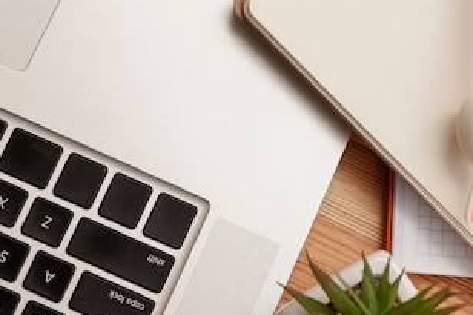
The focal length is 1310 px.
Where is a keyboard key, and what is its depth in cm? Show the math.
Position in the image: (120, 255)
Edge pixels: (74, 234), (166, 275)
Apparent span = √((166 - 74)² + (275 - 234)²) = 101 px
Actual span ≈ 3.8 cm
Depth = focal length × actual span / apparent span = 1310 × 3.8 / 101 = 49.3 cm
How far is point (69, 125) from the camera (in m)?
0.50
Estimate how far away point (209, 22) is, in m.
0.51
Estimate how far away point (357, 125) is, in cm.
50.9
